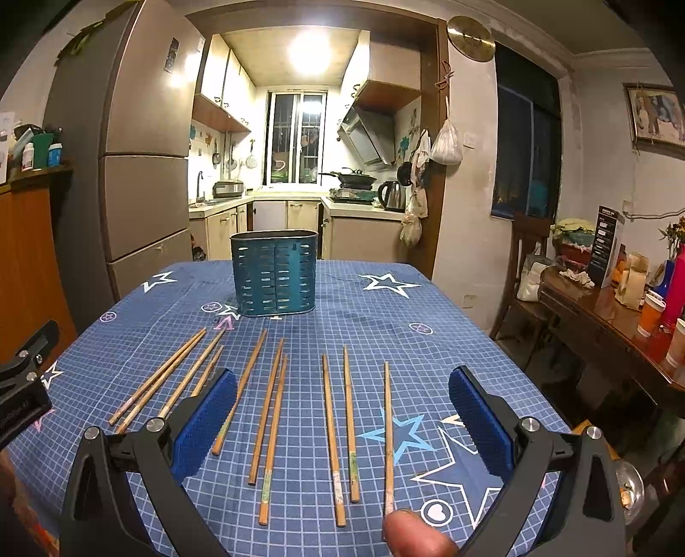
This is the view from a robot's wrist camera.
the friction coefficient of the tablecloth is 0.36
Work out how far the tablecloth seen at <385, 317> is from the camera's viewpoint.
48 cm
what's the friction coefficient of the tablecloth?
it's 0.36
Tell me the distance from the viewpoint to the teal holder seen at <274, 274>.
44 cm
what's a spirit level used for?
it's used to check whether a surface is perfectly horizontal or vertical.
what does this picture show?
it shows chopsticks laid out on a blue patterned tablecloth in front of a teal holder, with gripper jaws in the foreground and a kitchen behind.
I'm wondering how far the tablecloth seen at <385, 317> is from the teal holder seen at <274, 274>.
21 cm
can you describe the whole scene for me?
a table with a blue checked, star-patterned cloth has a bunch of chopsticks spread out on it and a teal holder standing behind them. two gripper jaws with blue pads reach in from the bottom, and a fingertip shows at the lower edge. behind the table there's a lit kitchen, with a tall fridge on the left and a cluttered wooden table on the right.
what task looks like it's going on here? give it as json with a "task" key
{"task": "putting the chopsticks into the holder"}
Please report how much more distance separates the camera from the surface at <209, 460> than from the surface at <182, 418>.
12 cm
